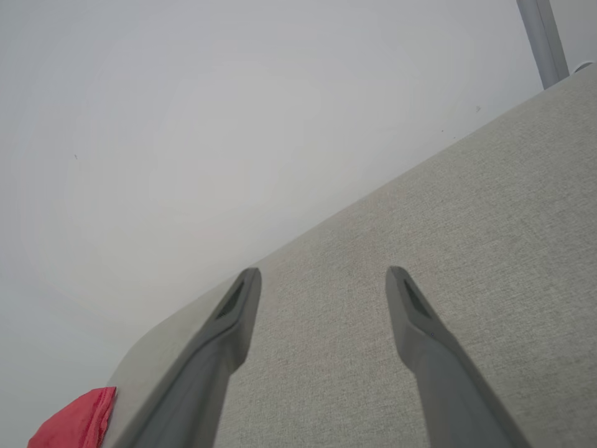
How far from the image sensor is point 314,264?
0.386 metres

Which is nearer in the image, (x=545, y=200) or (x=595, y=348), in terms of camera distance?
(x=595, y=348)

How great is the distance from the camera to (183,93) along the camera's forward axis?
1.796 ft

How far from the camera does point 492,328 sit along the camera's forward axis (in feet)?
0.637

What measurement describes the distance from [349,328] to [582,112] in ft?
1.002

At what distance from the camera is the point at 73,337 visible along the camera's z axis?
0.962 m

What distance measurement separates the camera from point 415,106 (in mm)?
520

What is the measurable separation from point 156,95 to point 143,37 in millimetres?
90

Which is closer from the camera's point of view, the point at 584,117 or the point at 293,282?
the point at 584,117

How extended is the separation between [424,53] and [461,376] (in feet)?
1.770

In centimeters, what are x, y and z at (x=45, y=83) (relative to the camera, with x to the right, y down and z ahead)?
(-45.3, -25.3, 56.1)

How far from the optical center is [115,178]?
0.650 metres

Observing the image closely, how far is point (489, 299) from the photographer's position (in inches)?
8.19

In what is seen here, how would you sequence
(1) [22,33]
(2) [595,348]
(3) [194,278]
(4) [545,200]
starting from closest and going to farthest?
1. (2) [595,348]
2. (4) [545,200]
3. (1) [22,33]
4. (3) [194,278]

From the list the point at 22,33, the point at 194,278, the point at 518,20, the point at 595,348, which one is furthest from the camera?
the point at 194,278

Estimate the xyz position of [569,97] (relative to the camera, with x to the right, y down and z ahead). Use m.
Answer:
(0.290, -0.136, 0.305)

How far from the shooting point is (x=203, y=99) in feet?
1.804

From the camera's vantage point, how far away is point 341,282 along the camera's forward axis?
32.5 centimetres

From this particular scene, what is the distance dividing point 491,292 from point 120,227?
0.739 metres

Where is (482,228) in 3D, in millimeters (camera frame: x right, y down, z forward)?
(157, 3, 253)

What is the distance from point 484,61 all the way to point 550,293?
1.453 ft

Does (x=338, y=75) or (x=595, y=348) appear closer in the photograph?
(x=595, y=348)

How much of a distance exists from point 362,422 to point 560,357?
0.131m
